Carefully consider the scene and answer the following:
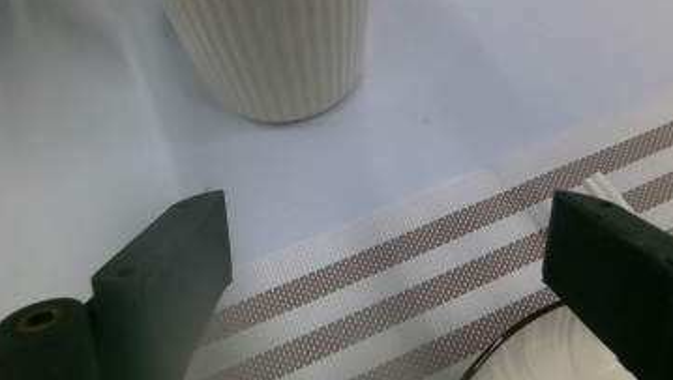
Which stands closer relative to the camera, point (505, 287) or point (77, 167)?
point (505, 287)

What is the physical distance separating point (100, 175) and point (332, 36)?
0.131 m

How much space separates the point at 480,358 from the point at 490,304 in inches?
1.71

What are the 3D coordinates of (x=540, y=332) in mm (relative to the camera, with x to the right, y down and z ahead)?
(74, 51, 144)

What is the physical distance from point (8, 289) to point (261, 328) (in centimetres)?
11.2

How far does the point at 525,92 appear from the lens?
211 millimetres

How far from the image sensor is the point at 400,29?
229mm

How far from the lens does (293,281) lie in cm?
17.7

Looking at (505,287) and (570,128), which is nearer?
(505,287)

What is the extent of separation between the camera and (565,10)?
232mm

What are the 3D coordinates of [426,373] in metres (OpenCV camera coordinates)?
(0.036, 0.074, 0.162)

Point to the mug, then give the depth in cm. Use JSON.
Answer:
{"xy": [267, 38], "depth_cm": 14.8}

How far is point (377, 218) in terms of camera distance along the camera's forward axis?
18.7 centimetres

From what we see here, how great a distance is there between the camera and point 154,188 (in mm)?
196

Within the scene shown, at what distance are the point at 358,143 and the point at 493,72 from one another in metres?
0.086

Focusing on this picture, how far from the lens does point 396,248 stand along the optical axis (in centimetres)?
18.1

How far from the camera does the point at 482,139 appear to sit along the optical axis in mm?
201

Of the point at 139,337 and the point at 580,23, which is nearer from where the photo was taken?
the point at 139,337
